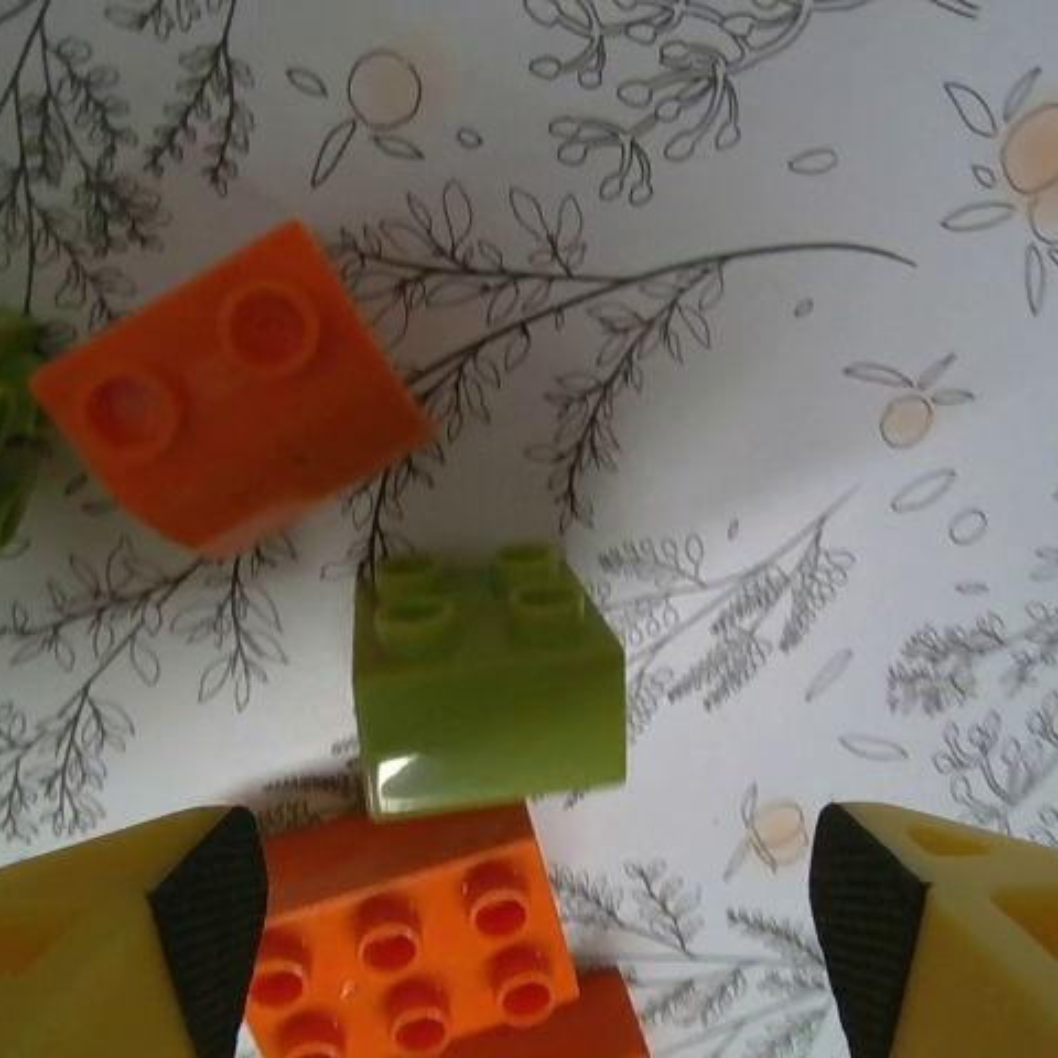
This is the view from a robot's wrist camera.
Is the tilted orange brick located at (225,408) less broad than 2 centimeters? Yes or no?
no
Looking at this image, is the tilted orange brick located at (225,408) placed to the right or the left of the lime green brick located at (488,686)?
left
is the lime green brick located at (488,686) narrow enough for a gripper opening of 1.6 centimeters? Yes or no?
no
